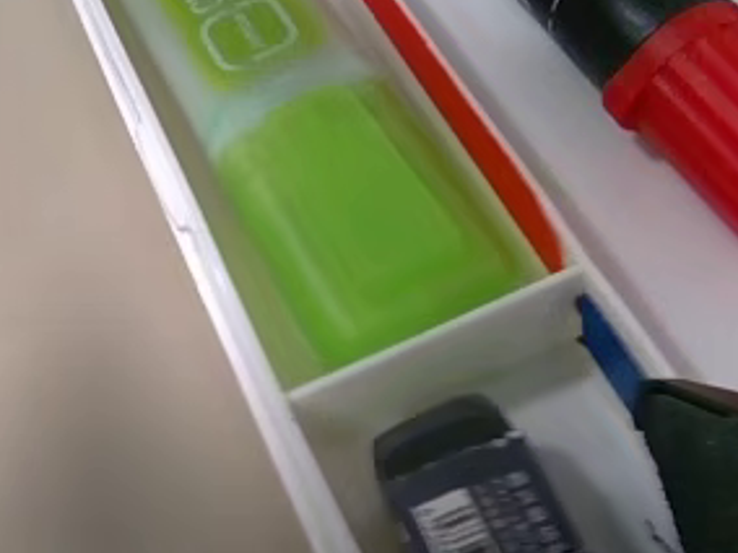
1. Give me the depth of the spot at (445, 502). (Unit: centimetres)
11.3
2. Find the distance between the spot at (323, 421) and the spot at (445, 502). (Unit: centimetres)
2.0
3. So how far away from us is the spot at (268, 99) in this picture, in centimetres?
14.1
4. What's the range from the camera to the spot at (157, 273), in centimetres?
14.3
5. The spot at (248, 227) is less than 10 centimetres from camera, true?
nope
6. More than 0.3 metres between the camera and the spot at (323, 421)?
nope
